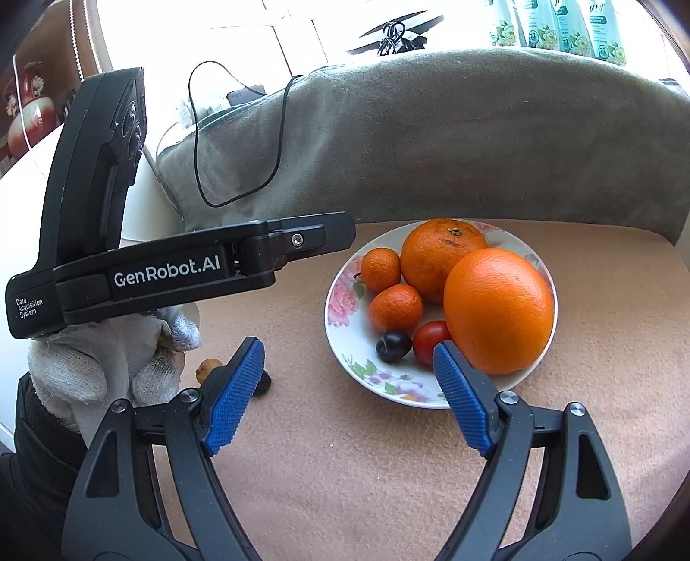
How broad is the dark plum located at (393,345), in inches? approximately 1.0 inches
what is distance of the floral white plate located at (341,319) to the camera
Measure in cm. approximately 20.2 centimeters
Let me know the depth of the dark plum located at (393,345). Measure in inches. approximately 6.6 inches
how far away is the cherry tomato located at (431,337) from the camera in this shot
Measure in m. approximately 0.163 meters
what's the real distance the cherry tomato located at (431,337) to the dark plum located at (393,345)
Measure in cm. approximately 2.6 centimeters
